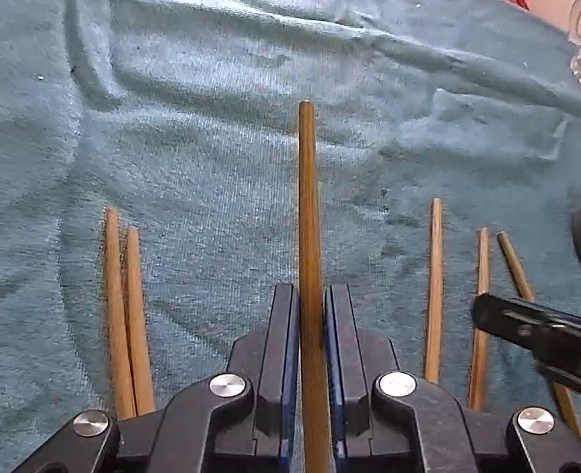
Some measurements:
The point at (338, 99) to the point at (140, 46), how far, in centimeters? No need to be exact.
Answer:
13 cm
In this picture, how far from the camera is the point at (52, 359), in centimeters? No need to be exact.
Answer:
16 cm.
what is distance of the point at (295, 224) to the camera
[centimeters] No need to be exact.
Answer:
The point at (295, 224) sits about 22 cm away.
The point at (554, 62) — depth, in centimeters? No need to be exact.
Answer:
41 cm, roughly.
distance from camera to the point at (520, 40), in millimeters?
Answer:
Depth: 409 mm.
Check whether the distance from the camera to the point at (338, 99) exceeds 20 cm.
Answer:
Yes
